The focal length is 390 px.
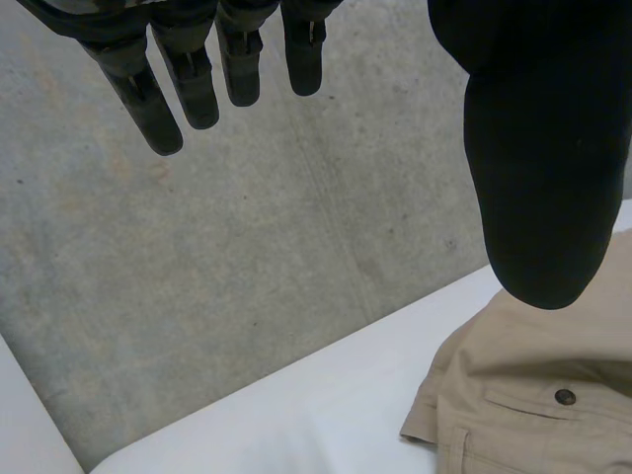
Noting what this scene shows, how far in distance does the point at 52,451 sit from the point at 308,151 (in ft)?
2.09

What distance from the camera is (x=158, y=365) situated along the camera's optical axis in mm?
670

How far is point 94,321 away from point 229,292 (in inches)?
8.78

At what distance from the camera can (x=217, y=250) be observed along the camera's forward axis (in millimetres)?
675

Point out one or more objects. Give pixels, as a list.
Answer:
- shorts (538, 396)

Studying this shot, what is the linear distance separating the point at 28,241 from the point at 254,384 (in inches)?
17.34

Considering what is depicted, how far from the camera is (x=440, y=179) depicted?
0.77 metres

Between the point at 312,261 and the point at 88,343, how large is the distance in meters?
0.40

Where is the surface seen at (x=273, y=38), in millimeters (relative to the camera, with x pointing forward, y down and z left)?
(660, -347, 75)

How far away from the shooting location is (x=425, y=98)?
2.440 ft

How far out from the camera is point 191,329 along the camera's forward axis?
67.8 centimetres

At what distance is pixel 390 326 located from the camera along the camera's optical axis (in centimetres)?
73.3

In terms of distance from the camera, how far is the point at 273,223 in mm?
695

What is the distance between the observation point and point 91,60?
0.59 meters

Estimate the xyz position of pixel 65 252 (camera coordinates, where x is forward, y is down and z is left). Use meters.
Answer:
(0.613, 0.019, 0.401)
